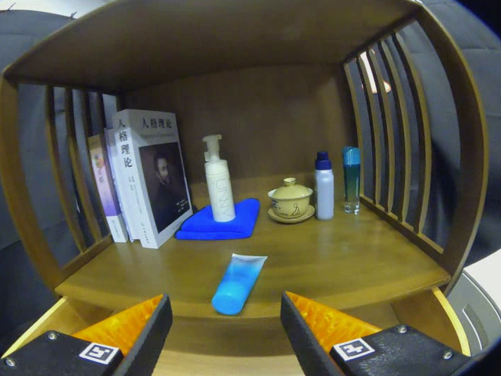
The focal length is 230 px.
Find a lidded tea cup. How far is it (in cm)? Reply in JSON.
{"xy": [290, 202], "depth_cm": 37.8}
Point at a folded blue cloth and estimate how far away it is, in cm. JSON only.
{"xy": [219, 225], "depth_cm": 38.7}
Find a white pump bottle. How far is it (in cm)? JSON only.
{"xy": [219, 181], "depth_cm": 41.1}
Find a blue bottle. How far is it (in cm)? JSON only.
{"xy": [351, 179], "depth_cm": 37.7}
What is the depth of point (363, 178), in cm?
40.9
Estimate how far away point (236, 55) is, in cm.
33.9
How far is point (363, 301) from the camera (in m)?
0.169
